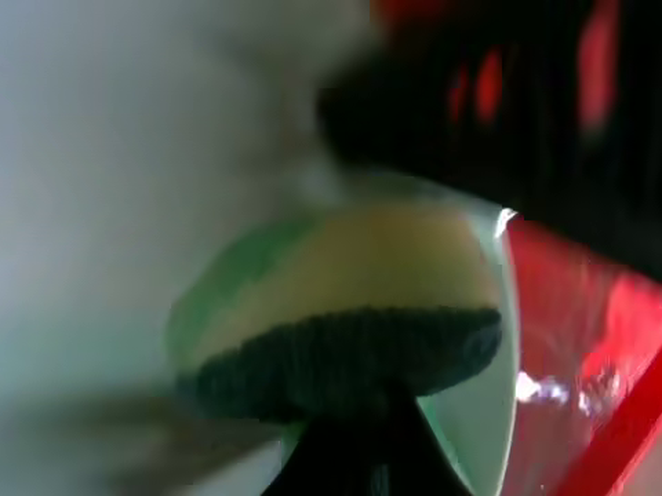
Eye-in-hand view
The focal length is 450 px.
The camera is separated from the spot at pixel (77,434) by 7.7 cm.
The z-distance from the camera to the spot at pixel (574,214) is 6.9 cm.
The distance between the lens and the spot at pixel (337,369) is 8.3 cm.
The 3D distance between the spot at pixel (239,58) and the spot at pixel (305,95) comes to 1.3 cm.
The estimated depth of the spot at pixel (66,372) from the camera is 7.4 cm.
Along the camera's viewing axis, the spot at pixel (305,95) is 8.1 cm out.
